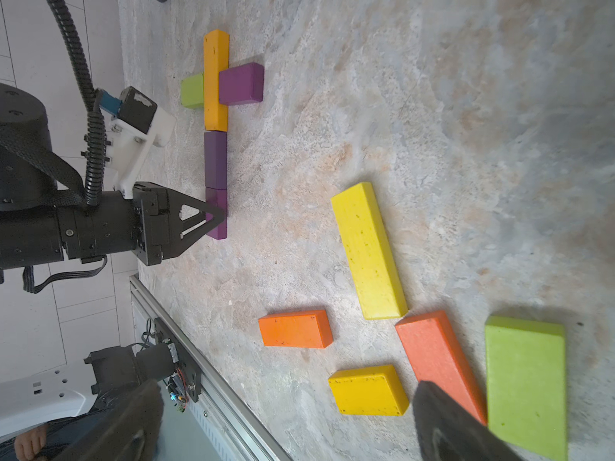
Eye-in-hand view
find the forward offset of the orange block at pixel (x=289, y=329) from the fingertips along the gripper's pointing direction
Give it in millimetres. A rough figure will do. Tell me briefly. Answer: About 132mm, forward only.
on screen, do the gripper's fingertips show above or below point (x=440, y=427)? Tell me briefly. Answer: In the picture, the gripper's fingertips are above point (x=440, y=427).
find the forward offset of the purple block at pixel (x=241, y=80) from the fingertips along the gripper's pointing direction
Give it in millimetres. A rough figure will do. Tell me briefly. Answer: About 236mm, forward only.
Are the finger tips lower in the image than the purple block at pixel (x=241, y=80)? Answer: Yes.
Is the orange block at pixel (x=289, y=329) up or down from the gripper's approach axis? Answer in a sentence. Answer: Go down.
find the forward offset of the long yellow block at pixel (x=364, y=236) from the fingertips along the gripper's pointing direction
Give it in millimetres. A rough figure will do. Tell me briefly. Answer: About 106mm, forward only.
